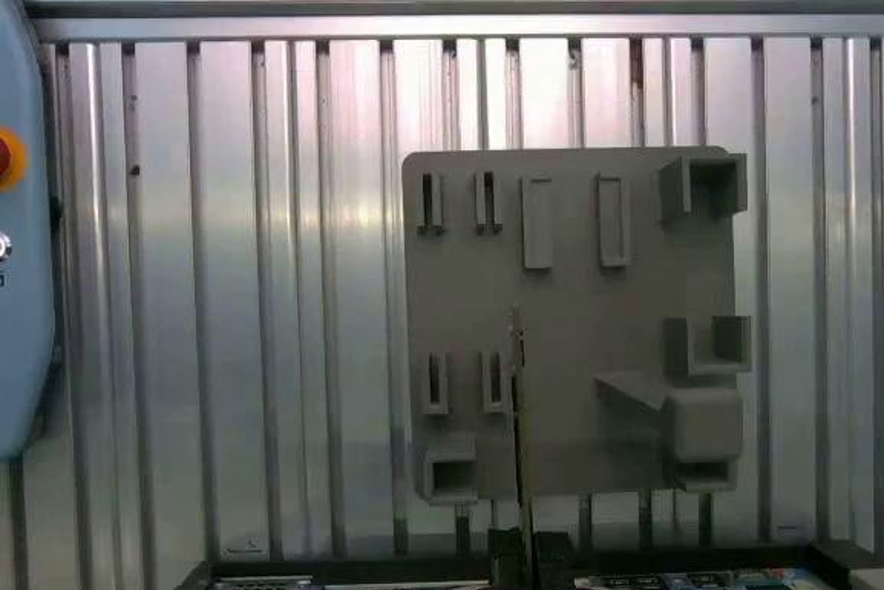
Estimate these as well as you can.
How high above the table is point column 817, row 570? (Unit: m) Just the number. 0.030
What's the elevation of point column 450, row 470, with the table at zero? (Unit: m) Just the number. 0.023
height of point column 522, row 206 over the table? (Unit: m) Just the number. 0.016
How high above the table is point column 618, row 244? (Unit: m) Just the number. 0.017
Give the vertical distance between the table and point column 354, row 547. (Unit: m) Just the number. 0.000
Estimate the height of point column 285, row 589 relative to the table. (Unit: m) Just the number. 0.022
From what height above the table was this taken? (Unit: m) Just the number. 0.385
